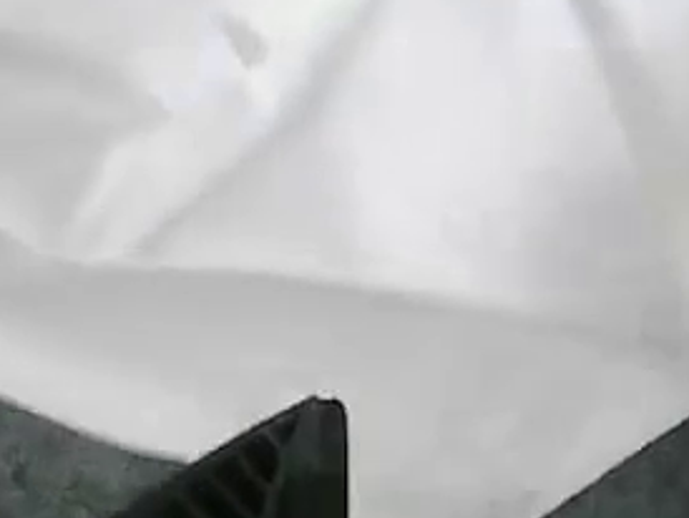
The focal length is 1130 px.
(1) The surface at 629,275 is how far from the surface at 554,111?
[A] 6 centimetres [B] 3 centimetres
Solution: B
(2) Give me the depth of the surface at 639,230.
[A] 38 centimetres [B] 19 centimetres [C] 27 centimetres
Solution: B
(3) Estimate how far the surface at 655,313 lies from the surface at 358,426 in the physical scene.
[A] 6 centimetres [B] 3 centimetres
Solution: A
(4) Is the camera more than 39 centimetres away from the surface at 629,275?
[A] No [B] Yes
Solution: A
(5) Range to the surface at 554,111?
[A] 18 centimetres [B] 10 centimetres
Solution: A
